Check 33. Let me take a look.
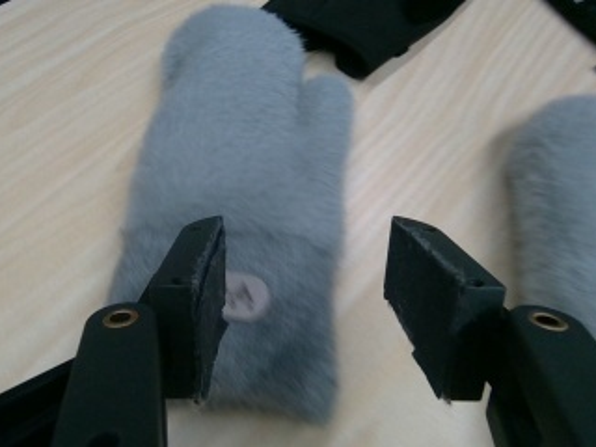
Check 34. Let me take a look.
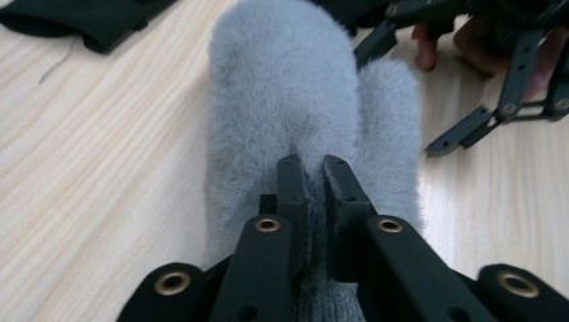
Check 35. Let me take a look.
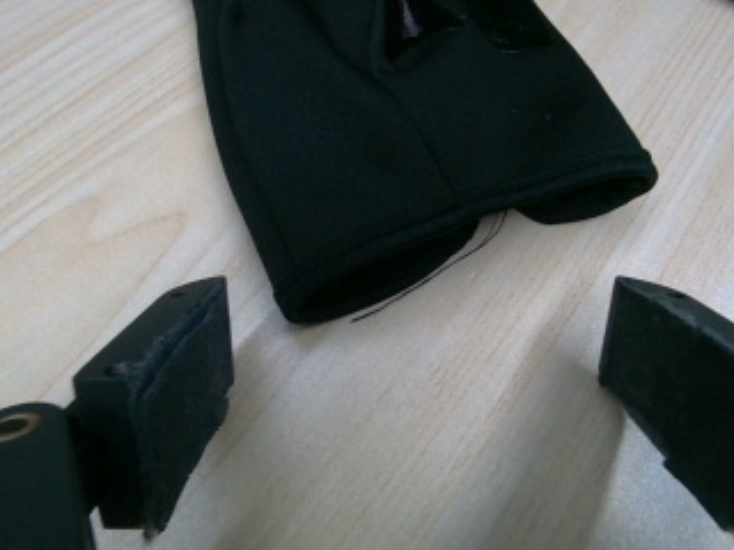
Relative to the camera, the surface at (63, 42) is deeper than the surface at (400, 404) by 5.0 centimeters.
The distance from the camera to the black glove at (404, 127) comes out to 10.3 centimeters.
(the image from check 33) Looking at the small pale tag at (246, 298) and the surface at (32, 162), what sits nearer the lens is the small pale tag at (246, 298).
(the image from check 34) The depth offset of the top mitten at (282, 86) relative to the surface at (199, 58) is -7.8 centimeters.
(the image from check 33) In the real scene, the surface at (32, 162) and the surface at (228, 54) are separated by 11.4 centimeters, point to point.
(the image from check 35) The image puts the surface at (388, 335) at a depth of 11.1 centimeters.
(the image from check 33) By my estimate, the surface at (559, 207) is 17.1 centimeters from the camera.
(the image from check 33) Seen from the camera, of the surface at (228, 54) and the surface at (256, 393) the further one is the surface at (228, 54).
